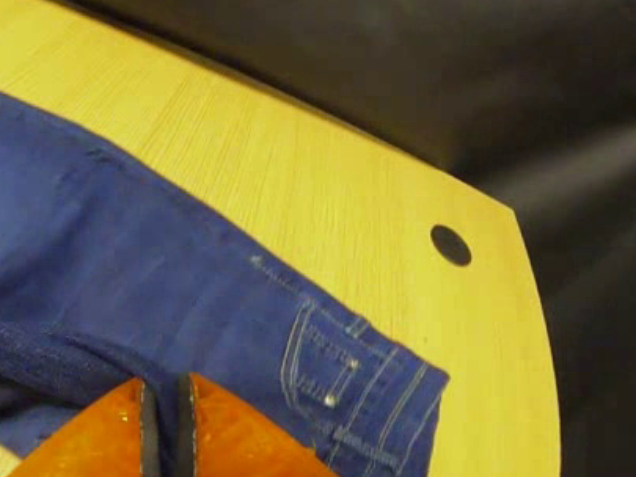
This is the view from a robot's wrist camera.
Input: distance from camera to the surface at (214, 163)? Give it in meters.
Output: Around 0.392 meters
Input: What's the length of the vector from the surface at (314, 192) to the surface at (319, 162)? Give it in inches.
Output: Around 2.1 inches
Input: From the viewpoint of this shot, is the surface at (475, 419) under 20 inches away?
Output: Yes
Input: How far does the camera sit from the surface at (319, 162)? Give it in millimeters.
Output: Around 471 millimeters
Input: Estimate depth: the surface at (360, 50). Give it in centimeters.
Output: Around 48.6 centimeters
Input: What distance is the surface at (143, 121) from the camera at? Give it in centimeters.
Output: Around 38.3 centimeters
